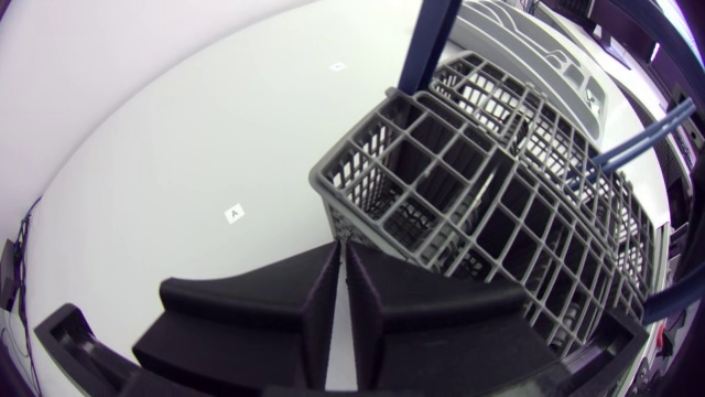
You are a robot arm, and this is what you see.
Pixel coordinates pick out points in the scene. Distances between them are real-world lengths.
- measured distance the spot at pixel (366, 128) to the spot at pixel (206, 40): 482 mm
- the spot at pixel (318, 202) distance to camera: 222 mm
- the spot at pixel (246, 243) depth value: 204 mm
